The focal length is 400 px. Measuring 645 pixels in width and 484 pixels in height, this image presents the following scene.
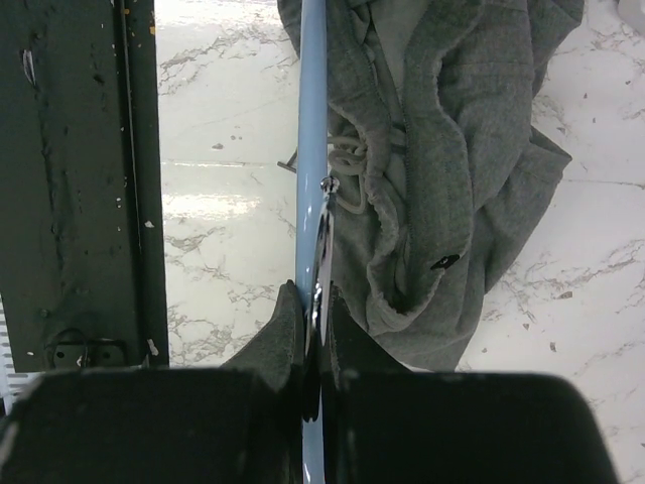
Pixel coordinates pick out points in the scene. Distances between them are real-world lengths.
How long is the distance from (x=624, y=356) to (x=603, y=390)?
0.04 metres

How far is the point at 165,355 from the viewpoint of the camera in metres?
0.38

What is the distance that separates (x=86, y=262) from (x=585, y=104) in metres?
0.45

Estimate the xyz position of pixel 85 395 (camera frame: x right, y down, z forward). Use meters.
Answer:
(-0.020, 0.013, 0.033)

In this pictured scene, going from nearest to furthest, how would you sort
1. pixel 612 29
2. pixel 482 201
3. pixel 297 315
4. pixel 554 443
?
pixel 554 443, pixel 297 315, pixel 482 201, pixel 612 29

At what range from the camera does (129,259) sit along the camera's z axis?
343mm

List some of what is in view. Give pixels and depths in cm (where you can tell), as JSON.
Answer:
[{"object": "shorts", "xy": [454, 151], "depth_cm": 27.2}, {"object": "hanger", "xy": [310, 121]}]

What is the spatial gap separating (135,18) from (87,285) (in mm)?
224

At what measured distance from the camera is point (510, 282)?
37.7 centimetres

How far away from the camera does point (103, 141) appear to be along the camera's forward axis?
0.32m

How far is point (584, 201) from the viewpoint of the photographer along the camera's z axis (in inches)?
14.19

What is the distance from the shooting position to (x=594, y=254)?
0.38 metres

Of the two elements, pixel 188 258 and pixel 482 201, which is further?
pixel 188 258

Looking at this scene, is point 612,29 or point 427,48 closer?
point 427,48

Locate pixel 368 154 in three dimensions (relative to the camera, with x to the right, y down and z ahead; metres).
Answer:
(0.035, -0.064, 0.286)

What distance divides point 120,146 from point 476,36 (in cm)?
27.7

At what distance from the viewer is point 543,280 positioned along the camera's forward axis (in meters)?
0.38

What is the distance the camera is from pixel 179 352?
1.220 feet
